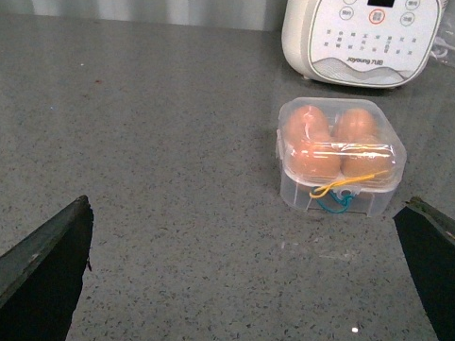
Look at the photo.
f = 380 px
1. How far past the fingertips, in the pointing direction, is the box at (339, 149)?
17.6 centimetres forward.
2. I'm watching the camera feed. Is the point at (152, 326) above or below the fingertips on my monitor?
The point at (152, 326) appears below the fingertips in the 2D image.
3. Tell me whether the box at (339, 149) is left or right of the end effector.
Right, that's it.
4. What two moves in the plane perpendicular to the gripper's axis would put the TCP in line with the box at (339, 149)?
Shift 9.5 centimetres right and 9.4 centimetres down.
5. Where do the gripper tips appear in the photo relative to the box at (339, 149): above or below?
In the photo, the gripper tips are below the box at (339, 149).
